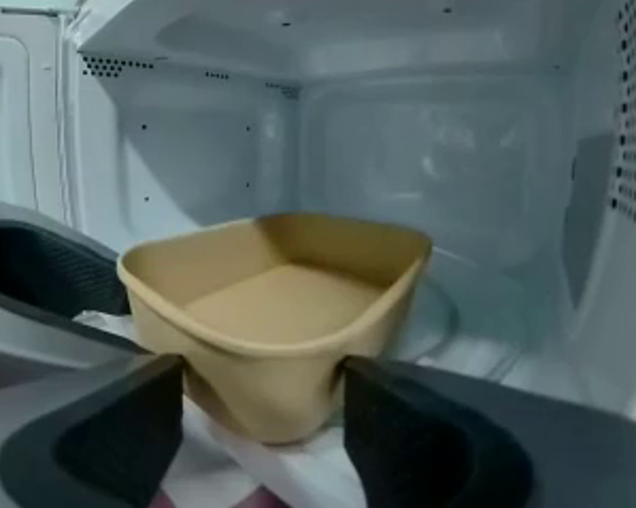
**Question:** Please report how much more distance separates the camera from the point at (86, 32) than from the point at (141, 381). Answer in inches. Just the number.
**Answer:** 2.8

**Question:** What depth would a depth sensor at the camera report for the point at (313, 268)? Answer in inches. Just the number.
**Answer:** 8.4

**Question:** Not the pixel distance, the real one: how far is the point at (264, 353) from the point at (45, 158)? Answer in inches. Just the number.
**Answer:** 8.4

**Question:** Which is closer to the camera if you compare the point at (45, 158) and the point at (269, 417)?
**Answer:** point at (269, 417)

**Question:** Say how far the point at (141, 381) is from the point at (313, 268). Answer in inches. Just the number.
**Answer:** 5.9

**Question:** In terms of depth, which comes first from the camera: the point at (18, 39) or the point at (264, 353)?
**Answer:** point at (264, 353)

**Question:** What's the 3D distance the point at (86, 32) to the point at (18, 39)? Answer in inches. Just the number.
**Answer:** 2.0

